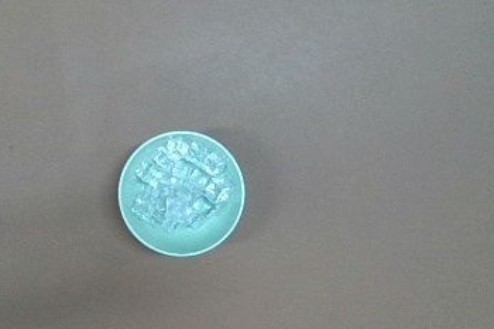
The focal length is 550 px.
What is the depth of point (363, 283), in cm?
65.4
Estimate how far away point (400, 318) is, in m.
0.66
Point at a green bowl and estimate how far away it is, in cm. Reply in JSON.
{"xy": [185, 240], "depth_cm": 60.7}
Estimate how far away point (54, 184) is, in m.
0.63
